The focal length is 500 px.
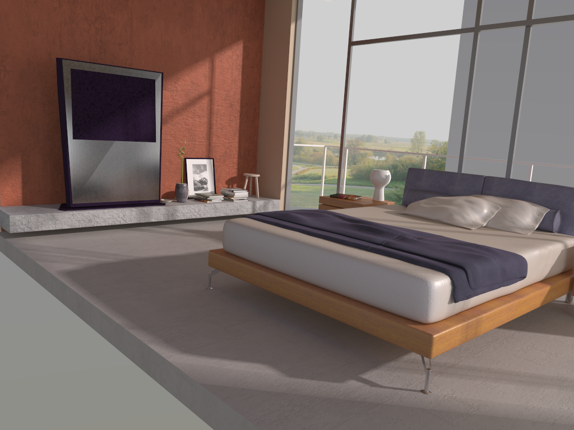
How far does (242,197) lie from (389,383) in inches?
179

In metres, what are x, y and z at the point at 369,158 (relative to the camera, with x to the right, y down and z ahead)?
(4.03, -2.77, 24.21)

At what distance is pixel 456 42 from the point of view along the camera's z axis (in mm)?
23508

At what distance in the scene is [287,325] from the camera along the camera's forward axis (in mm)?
3249

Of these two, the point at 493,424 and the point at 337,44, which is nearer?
the point at 493,424

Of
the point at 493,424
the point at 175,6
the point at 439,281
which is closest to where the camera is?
the point at 493,424

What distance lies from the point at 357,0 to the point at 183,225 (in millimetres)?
20018

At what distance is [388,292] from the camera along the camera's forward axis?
2658mm

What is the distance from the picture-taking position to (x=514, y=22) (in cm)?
475

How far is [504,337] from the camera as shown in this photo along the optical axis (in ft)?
10.7

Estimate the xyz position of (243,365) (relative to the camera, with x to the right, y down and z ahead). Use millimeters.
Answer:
(-232, 804, 2654)

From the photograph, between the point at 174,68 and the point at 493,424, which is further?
the point at 174,68

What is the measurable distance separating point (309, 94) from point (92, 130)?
19066 mm

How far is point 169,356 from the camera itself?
8.87 ft

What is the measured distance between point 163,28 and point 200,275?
11.7 feet

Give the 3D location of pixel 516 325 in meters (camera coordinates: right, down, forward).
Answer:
(1.62, 0.78, 3.50)

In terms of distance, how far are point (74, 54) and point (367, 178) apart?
782 inches

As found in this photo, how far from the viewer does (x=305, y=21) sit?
75.5ft

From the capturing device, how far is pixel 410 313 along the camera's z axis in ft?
8.46

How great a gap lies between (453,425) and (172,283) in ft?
8.00

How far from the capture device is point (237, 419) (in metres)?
2.21

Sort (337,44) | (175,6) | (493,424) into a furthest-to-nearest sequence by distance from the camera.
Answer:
(337,44)
(175,6)
(493,424)
